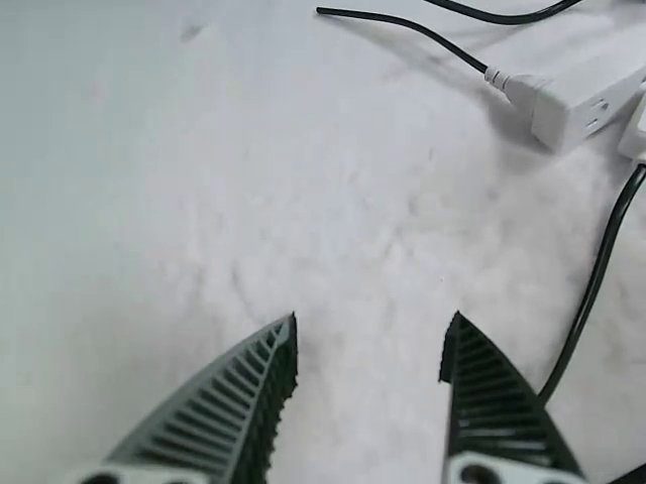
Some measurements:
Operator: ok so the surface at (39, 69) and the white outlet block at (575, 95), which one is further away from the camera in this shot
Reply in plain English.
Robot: For the surface at (39, 69) versus the white outlet block at (575, 95), the deeper object is the surface at (39, 69).
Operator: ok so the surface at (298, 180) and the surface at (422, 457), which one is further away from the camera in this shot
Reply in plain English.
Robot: For the surface at (298, 180) versus the surface at (422, 457), the deeper object is the surface at (298, 180).
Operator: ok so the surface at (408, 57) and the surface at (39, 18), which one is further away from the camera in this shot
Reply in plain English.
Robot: For the surface at (408, 57) versus the surface at (39, 18), the deeper object is the surface at (39, 18).
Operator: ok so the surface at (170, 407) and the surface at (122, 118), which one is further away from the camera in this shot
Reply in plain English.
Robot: For the surface at (170, 407) versus the surface at (122, 118), the deeper object is the surface at (122, 118).
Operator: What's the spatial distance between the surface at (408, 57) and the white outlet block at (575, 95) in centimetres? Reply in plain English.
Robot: The straight-line distance between the surface at (408, 57) and the white outlet block at (575, 95) is 10.5cm.
